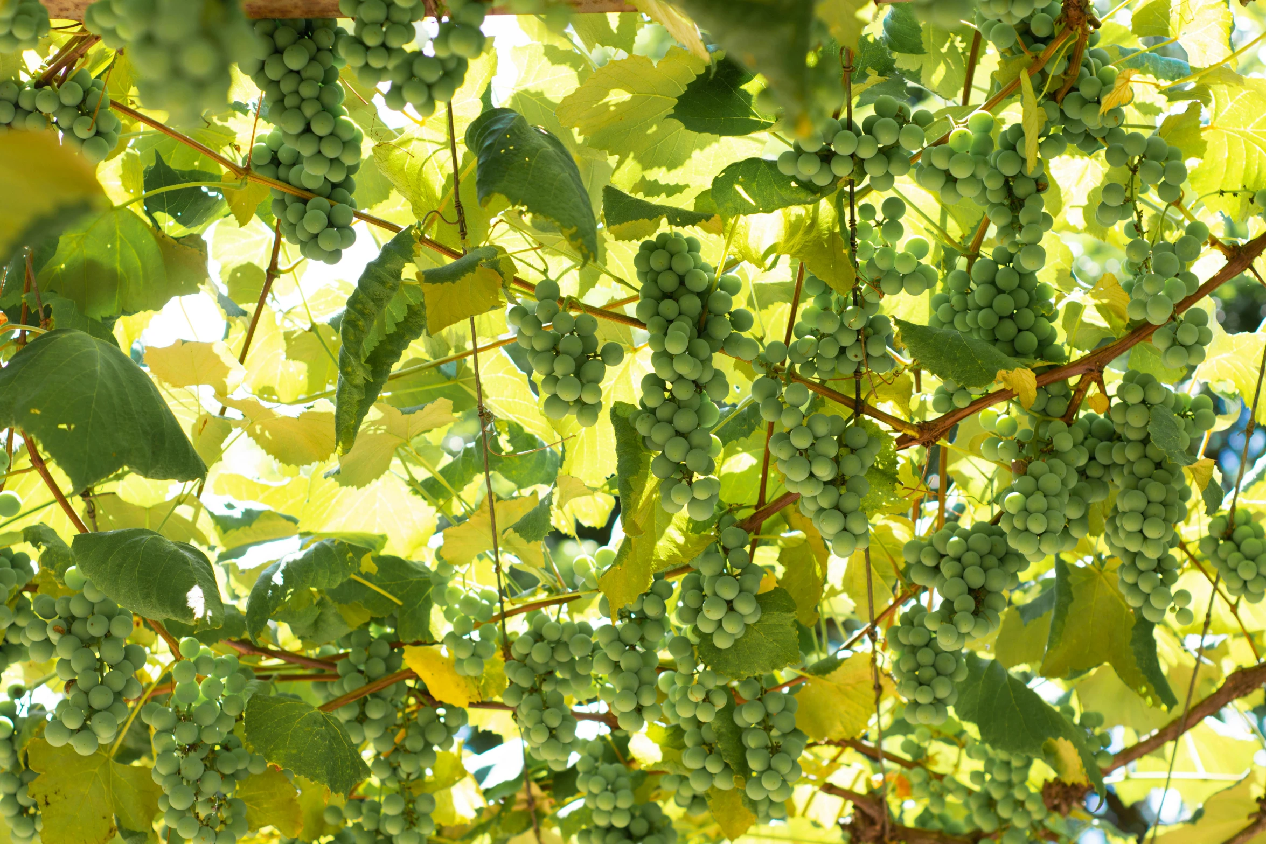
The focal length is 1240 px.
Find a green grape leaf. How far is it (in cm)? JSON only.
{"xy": [362, 333], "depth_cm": 70.3}
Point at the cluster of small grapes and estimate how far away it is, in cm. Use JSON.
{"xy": [686, 368], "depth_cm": 77.0}
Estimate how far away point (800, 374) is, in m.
0.830
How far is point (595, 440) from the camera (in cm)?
99.6
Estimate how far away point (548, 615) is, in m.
0.981
